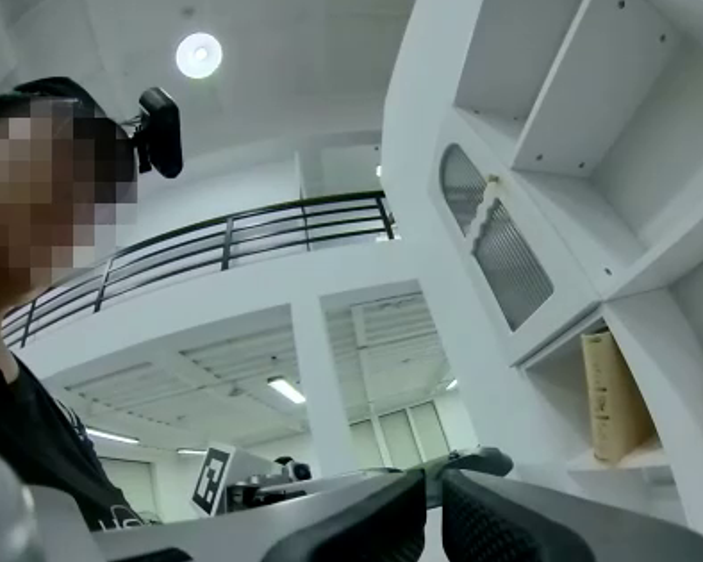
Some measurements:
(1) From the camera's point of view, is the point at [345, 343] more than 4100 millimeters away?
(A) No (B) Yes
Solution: A
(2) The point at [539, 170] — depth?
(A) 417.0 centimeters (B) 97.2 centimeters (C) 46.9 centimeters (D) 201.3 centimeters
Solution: C
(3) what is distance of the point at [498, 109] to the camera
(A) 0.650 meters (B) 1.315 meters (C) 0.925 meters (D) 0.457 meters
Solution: A
